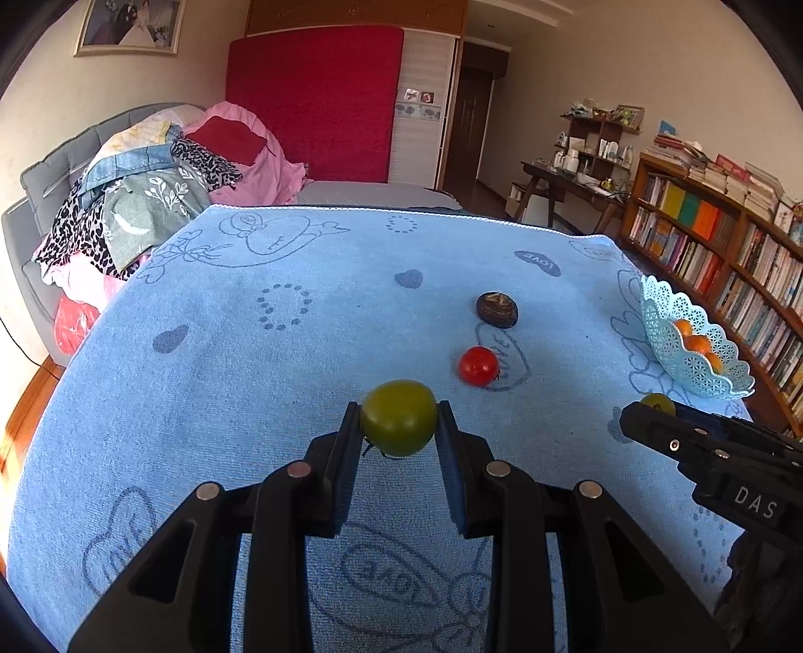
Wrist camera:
distant one of the blue cloth @ (235, 350), the green tomato @ (400, 411): blue cloth
depth reading for the basket (cm): 23.3
the green tomato @ (400, 411) grasp width (cm): 2.8
